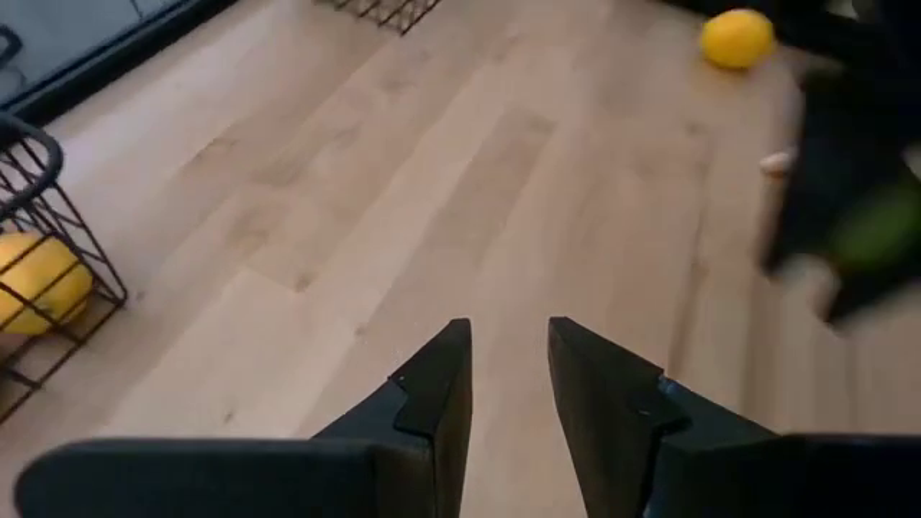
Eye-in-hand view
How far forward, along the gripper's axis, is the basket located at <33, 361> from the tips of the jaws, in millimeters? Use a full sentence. Only counting the approach direction, the basket located at <33, 361> is forward of the fingertip plane by 130 millimeters.
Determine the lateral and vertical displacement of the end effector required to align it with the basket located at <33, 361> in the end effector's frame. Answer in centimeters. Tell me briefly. Shift 25.5 centimeters to the left and 8.6 centimeters down.
